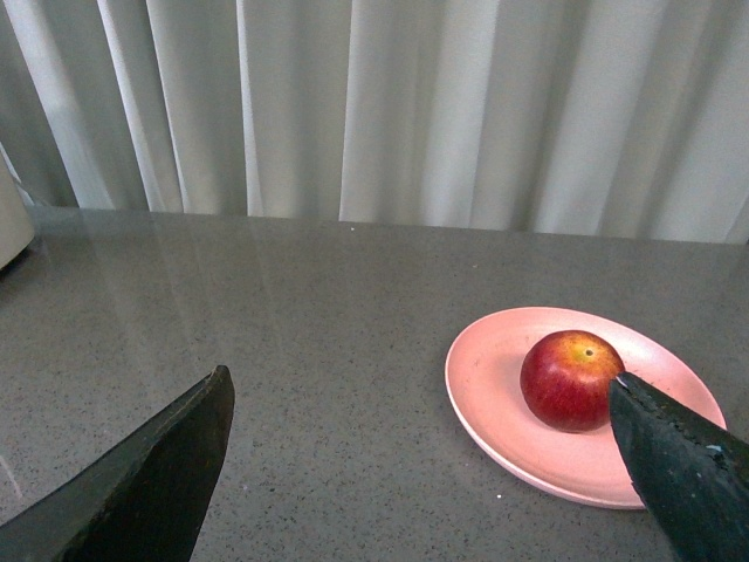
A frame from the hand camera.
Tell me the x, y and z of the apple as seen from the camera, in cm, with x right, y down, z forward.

(14.8, 6.2, 35.4)

